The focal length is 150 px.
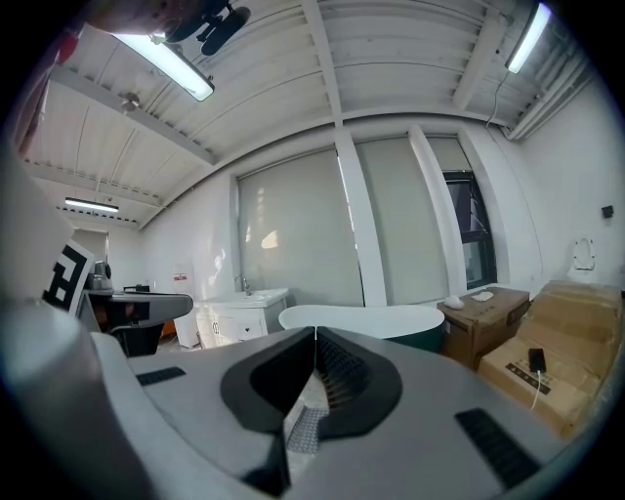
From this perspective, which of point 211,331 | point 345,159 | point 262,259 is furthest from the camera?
point 262,259

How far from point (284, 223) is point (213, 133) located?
164.4 cm

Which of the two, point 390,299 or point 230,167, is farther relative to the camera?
point 230,167

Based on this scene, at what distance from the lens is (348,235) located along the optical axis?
1.654m

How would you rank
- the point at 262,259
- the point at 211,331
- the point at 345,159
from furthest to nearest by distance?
1. the point at 262,259
2. the point at 345,159
3. the point at 211,331

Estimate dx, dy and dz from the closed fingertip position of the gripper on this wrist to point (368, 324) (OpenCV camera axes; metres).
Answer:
(0.534, 0.623, 1.191)

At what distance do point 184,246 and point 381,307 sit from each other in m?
3.189

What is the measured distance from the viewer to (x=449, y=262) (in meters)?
1.279

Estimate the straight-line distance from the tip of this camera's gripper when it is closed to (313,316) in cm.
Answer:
140.8

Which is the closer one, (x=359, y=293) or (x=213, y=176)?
(x=359, y=293)

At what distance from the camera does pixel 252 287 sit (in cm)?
190.1

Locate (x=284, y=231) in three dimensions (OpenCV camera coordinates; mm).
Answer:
(-370, -286, 1839)

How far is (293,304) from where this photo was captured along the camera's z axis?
175.5cm

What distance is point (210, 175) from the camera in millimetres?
2084

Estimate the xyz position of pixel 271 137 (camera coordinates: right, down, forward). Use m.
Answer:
(-0.543, -1.522, 1.581)

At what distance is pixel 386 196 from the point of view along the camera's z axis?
1.557 meters

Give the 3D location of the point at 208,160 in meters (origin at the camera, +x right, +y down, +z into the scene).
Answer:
(-1.591, -1.420, 1.727)

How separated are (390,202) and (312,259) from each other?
1.123 meters

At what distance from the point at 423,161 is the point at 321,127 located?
1361 mm

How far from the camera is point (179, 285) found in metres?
1.840

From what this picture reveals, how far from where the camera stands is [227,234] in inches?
74.13

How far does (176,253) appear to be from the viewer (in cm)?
223.8

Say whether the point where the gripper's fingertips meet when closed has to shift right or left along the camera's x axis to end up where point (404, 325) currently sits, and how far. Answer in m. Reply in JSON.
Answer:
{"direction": "right", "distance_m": 0.847}

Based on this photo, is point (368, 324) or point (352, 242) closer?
point (368, 324)

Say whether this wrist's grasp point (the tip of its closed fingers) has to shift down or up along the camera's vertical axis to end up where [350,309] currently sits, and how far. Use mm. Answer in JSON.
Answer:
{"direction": "down", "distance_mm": 487}

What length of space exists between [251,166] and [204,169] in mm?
887

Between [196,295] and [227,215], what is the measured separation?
142.4 centimetres
